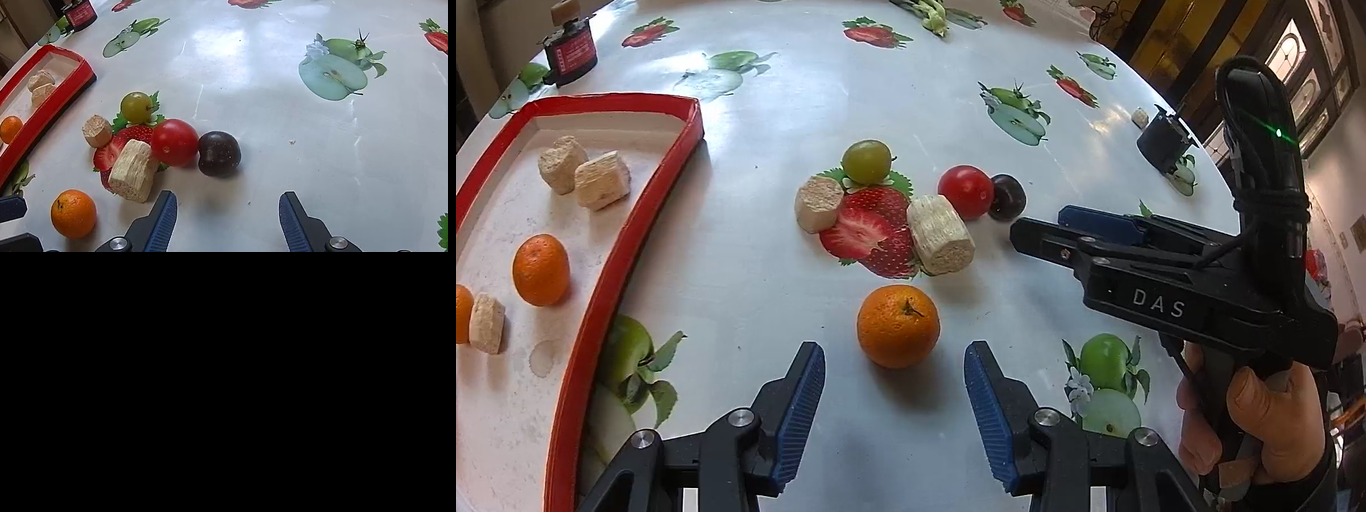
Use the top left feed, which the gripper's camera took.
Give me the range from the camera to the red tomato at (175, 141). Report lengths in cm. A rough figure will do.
The depth is 14 centimeters.
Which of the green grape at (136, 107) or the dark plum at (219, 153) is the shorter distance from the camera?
Looks like the dark plum.
